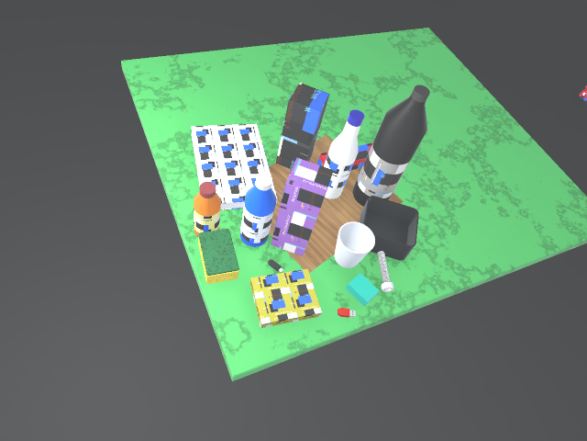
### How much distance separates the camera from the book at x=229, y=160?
103.3 centimeters

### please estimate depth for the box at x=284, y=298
86.2 centimeters

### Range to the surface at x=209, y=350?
146.4 centimeters

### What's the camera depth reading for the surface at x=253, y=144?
107.5 centimeters

